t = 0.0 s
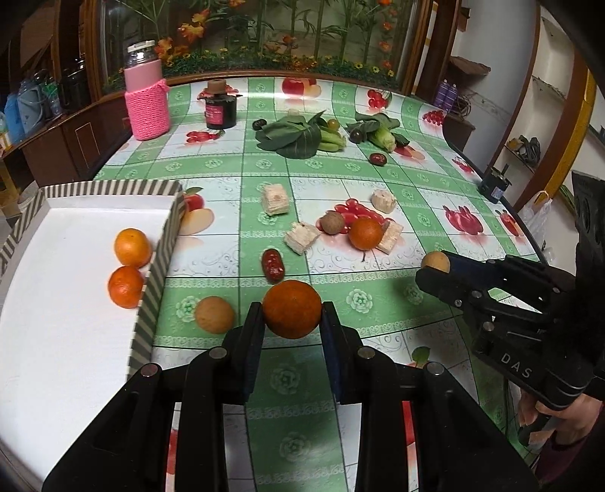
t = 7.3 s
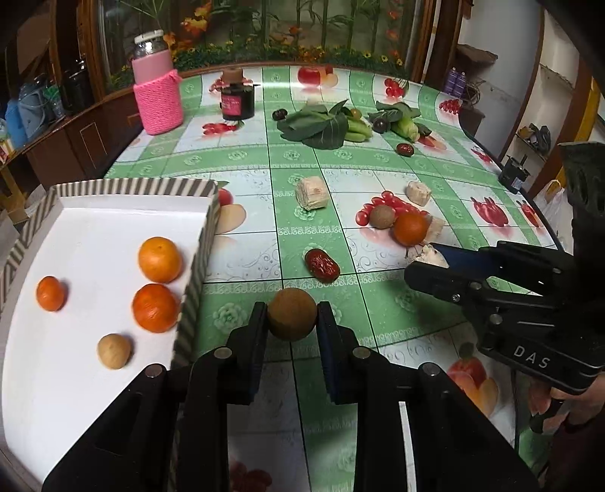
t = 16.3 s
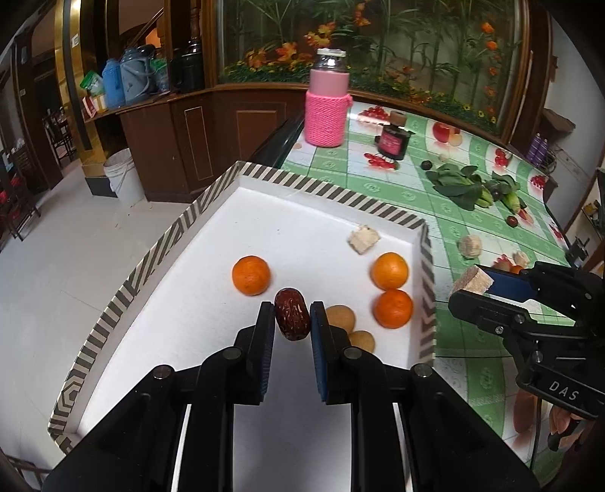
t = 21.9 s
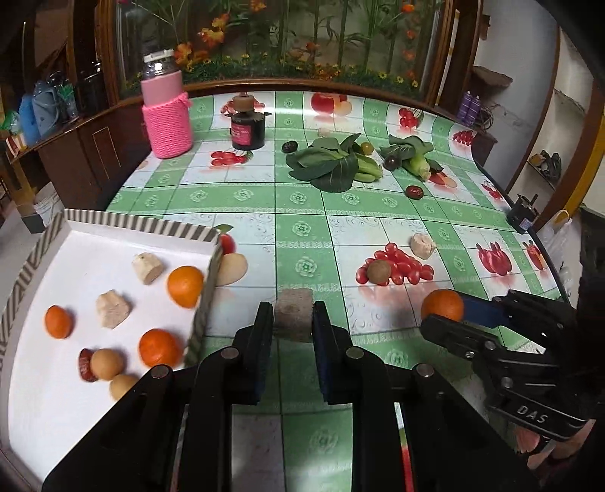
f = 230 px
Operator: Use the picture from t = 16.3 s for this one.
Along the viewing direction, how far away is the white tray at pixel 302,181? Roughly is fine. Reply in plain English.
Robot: Maybe 0.24 metres.
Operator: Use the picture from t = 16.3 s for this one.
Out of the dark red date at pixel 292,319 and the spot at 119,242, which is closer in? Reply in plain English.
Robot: The dark red date at pixel 292,319, by the look of it.
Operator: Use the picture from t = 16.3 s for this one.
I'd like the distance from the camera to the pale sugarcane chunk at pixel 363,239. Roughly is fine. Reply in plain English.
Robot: Estimated at 0.21 metres.
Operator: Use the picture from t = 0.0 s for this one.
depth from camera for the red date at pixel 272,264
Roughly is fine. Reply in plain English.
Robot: 0.18 metres, roughly.
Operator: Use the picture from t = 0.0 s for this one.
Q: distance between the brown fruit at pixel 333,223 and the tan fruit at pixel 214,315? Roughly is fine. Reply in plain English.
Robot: Looks like 0.13 metres.
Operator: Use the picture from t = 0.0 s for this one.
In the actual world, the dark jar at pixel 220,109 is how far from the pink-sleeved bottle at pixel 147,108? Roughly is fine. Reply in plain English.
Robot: Close to 0.13 metres.
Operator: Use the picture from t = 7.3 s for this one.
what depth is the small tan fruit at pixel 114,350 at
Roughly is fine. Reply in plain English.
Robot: The camera is 0.10 metres from the small tan fruit at pixel 114,350.
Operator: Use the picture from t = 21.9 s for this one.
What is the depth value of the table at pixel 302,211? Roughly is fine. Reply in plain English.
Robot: Approximately 0.26 metres.
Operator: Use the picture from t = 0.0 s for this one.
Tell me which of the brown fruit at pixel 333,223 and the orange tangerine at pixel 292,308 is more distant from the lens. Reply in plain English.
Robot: The brown fruit lies farther out.
